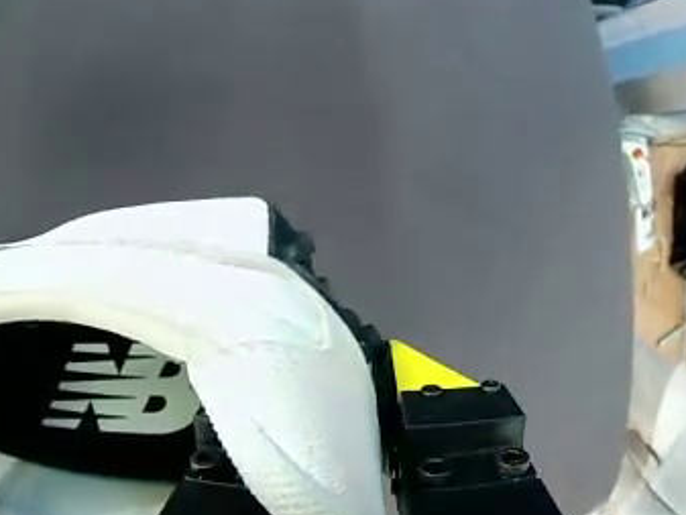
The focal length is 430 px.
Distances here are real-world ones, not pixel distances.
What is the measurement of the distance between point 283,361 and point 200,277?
2.3 cm

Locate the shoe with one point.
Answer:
[123, 355]

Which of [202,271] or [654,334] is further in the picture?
[654,334]

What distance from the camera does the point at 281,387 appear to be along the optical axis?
0.07 m

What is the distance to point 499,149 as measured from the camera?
1.359 feet

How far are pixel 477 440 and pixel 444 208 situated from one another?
1.167 ft

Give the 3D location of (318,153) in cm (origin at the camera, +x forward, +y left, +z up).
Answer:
(38.5, 2.3, 9.4)

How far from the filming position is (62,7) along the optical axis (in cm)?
30.9

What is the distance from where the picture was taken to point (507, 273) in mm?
445

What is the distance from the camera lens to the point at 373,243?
1.350ft

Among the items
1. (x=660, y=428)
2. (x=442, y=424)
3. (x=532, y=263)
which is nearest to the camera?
(x=442, y=424)

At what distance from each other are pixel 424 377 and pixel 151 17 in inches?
15.48

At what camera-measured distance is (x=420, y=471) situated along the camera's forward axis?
2.92 inches

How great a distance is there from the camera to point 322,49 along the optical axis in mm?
365

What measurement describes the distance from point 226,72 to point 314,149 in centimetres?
10.9

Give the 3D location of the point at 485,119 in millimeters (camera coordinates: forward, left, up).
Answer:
(405, -146, 138)

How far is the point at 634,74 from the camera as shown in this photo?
630 millimetres

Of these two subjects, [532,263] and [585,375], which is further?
[585,375]
